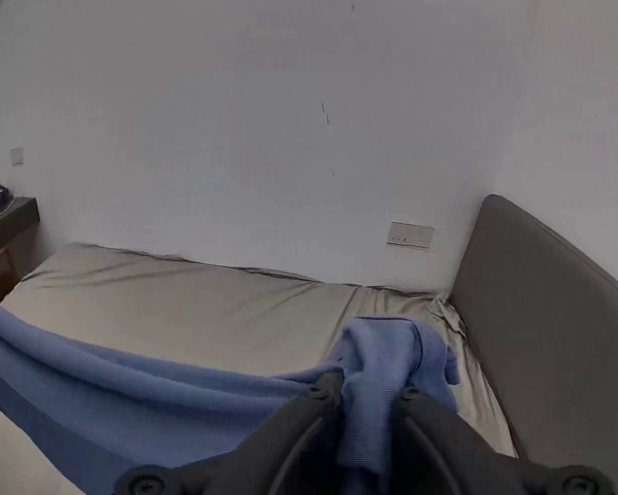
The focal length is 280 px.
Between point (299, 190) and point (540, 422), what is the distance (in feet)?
3.42

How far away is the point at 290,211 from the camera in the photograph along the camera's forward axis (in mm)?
1062

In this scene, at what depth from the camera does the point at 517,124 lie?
2.551ft

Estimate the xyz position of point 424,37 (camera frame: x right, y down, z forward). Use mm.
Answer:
(344, -709, 720)

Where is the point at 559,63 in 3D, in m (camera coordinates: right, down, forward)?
(0.745, -0.613, 0.514)

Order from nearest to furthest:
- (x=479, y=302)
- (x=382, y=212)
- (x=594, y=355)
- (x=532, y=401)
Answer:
(x=594, y=355) → (x=532, y=401) → (x=479, y=302) → (x=382, y=212)

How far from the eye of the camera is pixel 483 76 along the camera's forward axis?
74.1 centimetres

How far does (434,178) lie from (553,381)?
2.536ft

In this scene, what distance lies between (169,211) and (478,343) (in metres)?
1.30

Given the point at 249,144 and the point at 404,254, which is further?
the point at 404,254

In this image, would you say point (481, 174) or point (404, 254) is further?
point (404, 254)

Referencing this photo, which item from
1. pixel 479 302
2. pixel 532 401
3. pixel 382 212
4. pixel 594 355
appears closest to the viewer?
pixel 594 355

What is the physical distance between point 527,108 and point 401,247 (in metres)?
0.73

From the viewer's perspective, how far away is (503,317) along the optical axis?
2.315 ft

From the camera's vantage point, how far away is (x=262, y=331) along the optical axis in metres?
0.89

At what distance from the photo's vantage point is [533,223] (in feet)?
2.08

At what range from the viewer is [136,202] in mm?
1102

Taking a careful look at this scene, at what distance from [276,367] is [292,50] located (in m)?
0.99

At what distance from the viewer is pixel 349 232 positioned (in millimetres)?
1075

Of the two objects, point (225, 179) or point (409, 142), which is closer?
point (409, 142)

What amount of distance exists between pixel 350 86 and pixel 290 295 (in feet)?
2.55

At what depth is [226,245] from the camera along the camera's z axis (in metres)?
1.16

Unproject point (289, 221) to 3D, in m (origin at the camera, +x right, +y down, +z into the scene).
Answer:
(-0.076, -0.098, 1.081)
